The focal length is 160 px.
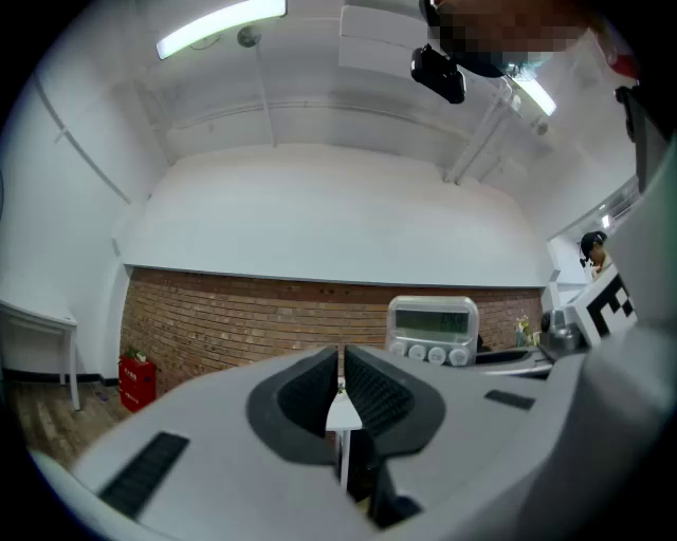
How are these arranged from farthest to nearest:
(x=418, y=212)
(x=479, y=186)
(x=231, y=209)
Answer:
1. (x=479, y=186)
2. (x=418, y=212)
3. (x=231, y=209)

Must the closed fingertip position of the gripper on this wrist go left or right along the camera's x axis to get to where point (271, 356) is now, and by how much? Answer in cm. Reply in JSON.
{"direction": "left", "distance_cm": 48.2}

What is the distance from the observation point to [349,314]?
3.753ft

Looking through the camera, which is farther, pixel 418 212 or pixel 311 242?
pixel 418 212

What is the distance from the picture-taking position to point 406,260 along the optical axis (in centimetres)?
118.7

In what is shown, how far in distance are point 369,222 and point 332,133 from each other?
1253 mm

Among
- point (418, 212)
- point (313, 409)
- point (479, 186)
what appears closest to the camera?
point (313, 409)

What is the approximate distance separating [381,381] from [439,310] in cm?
10.2

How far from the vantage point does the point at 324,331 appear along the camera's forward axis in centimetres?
108.8

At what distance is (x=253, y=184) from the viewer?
1.339m

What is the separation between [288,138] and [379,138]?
3.552 ft

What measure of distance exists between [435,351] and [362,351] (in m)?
0.085

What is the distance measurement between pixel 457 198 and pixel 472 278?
1.014m

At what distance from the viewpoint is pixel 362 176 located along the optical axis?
1474mm

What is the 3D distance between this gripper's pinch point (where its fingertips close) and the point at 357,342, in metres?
1.083

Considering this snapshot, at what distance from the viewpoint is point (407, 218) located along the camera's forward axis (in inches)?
52.73

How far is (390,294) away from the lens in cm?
122.2

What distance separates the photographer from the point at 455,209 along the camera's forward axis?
1.470 meters

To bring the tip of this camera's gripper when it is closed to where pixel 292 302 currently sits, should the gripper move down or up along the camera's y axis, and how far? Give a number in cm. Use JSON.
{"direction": "down", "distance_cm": 19.5}

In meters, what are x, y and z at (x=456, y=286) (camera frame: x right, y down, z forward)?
(1.004, 0.152, 1.183)

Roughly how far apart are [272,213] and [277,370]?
137.1cm

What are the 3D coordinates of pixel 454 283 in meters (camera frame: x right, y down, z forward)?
(0.963, 0.122, 1.164)

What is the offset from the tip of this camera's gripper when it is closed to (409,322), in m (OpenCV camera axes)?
(0.064, 0.001, 0.040)

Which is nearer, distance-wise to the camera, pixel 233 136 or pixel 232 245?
pixel 232 245

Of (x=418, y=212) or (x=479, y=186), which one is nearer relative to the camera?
(x=418, y=212)

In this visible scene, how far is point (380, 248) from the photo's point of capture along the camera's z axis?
47.18 inches

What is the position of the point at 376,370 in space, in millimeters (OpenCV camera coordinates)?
(19, 52, 73)
